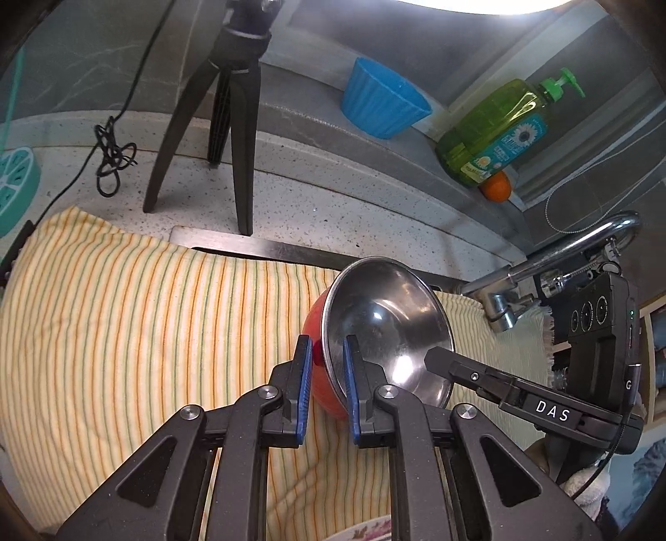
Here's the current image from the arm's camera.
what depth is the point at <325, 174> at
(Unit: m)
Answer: 0.292 m
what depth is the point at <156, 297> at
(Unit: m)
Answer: 0.151 m
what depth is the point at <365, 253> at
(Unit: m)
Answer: 0.305 m
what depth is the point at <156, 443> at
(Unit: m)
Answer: 0.049 m
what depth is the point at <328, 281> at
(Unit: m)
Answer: 0.231 m
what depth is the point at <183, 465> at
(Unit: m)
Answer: 0.044 m
